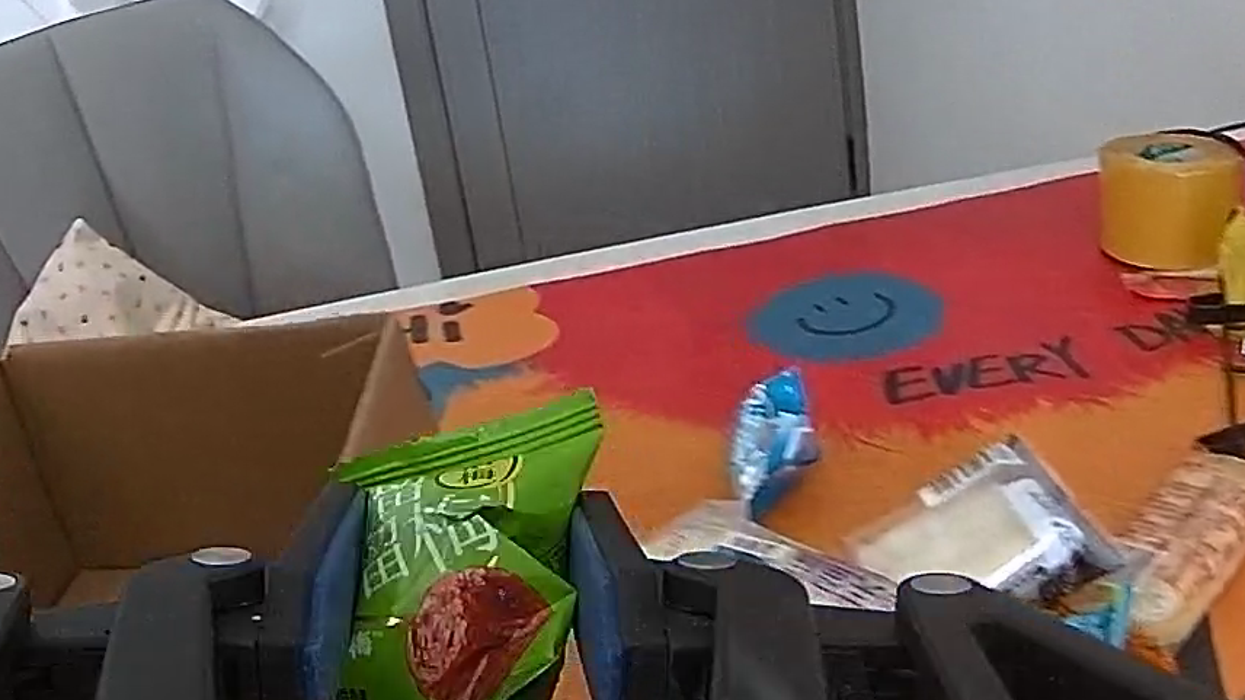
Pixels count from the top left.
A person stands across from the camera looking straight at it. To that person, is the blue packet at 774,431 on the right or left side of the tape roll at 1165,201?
right
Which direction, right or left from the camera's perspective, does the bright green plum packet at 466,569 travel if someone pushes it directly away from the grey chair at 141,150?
right
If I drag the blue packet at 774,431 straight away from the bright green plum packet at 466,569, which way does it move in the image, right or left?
right
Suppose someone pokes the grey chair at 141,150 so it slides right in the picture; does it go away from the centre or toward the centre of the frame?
toward the centre
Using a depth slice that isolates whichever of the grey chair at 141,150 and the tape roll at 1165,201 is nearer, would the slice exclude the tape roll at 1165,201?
no
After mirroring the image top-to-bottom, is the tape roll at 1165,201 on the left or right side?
right
